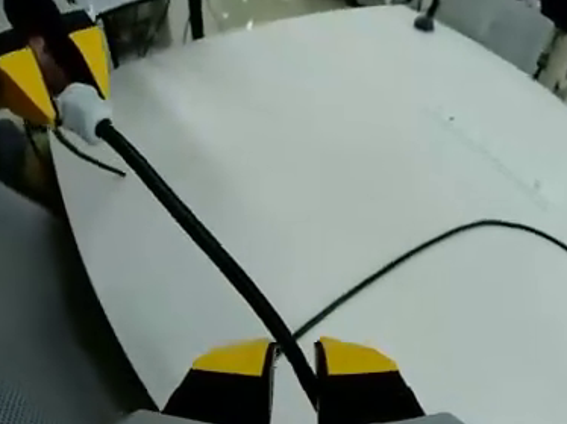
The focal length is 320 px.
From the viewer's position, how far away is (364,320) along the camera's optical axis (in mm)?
296

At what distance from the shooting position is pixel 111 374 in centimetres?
25.9

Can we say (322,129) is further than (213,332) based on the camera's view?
Yes

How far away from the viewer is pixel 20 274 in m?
0.239

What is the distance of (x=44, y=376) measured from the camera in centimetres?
19.3

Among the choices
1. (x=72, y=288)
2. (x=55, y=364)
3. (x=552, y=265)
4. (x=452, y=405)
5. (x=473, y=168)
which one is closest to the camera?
(x=55, y=364)

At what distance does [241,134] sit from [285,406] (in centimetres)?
35.2

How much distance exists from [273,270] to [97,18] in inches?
21.06

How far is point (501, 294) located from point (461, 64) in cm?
65.4

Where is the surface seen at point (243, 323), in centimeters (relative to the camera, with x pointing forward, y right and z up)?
(28.7, -3.7, -10.5)

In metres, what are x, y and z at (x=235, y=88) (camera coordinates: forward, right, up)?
(0.517, -0.082, 0.211)

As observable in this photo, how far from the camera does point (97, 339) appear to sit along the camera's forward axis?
0.279 metres

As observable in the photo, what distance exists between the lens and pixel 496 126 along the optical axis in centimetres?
52.5

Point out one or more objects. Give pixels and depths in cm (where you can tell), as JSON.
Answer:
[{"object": "cable", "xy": [225, 261]}, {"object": "gland", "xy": [82, 112], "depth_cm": 11.0}]

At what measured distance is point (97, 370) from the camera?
0.826 feet

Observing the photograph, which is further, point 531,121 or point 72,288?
point 531,121

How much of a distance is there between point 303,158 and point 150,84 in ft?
1.068

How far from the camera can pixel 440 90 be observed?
58.1 centimetres
